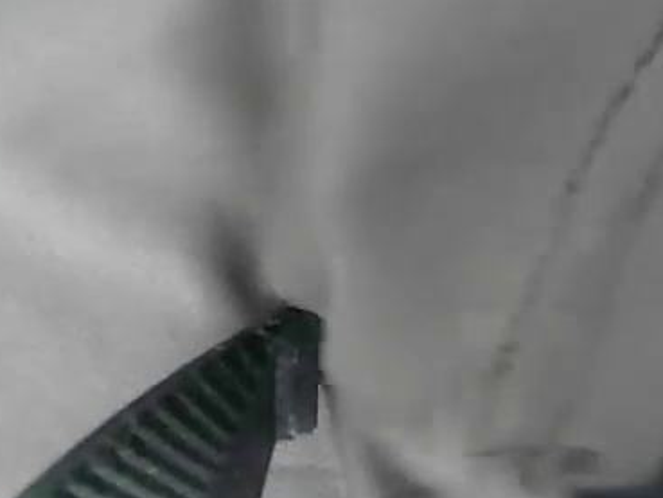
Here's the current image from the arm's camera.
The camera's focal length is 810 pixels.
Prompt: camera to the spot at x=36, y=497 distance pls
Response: 0.091 m

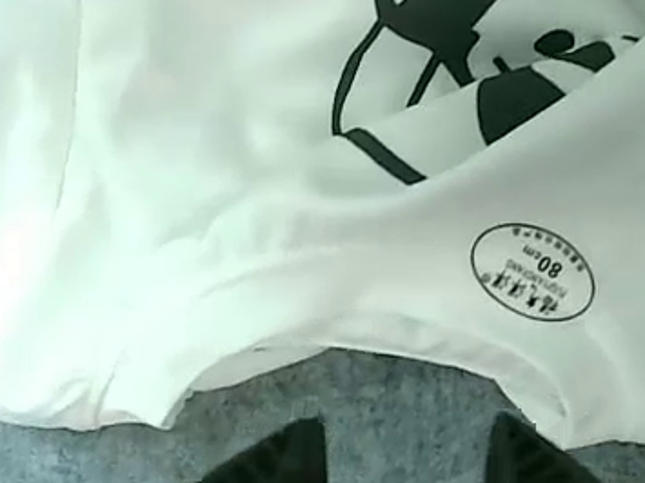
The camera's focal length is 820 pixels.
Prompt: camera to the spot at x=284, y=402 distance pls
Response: 0.225 m

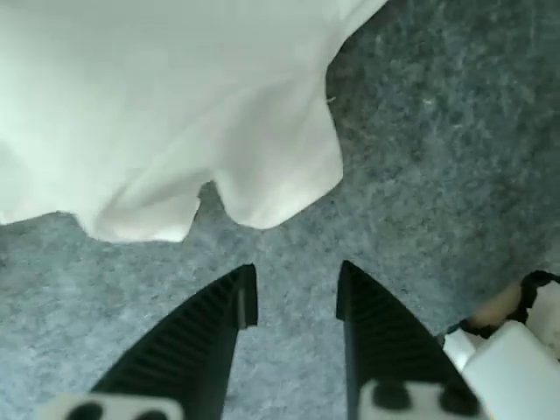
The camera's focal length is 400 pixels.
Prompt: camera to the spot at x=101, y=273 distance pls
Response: 0.160 m

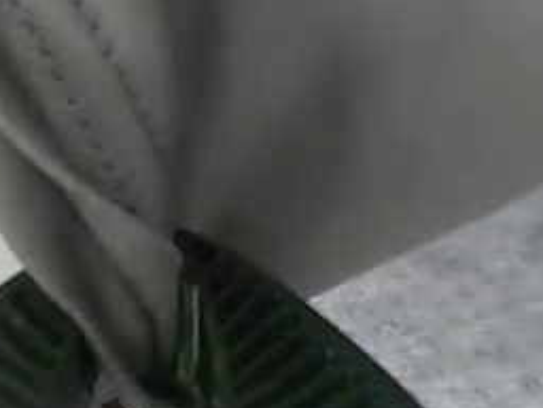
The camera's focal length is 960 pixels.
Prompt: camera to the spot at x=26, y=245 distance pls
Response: 0.117 m

